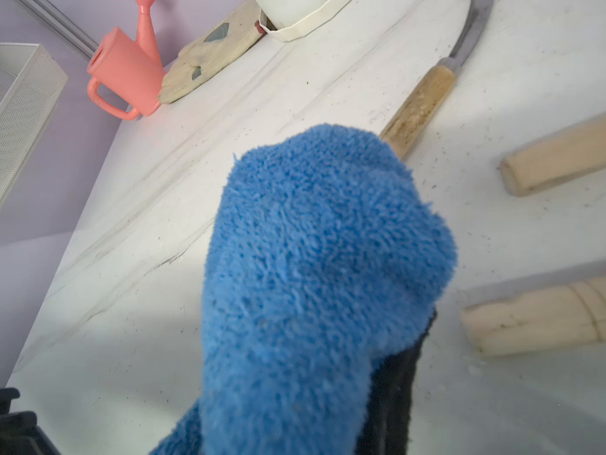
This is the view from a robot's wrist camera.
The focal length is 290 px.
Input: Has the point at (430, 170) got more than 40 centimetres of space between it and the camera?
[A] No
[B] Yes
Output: A
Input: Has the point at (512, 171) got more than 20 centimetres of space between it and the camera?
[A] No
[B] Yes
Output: A
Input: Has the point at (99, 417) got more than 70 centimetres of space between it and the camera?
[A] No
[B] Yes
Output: A
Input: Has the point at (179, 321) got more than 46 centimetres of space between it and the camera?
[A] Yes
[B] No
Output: B
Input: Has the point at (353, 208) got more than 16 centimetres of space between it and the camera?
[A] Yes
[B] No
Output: B
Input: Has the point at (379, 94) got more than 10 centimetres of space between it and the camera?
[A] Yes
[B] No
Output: A
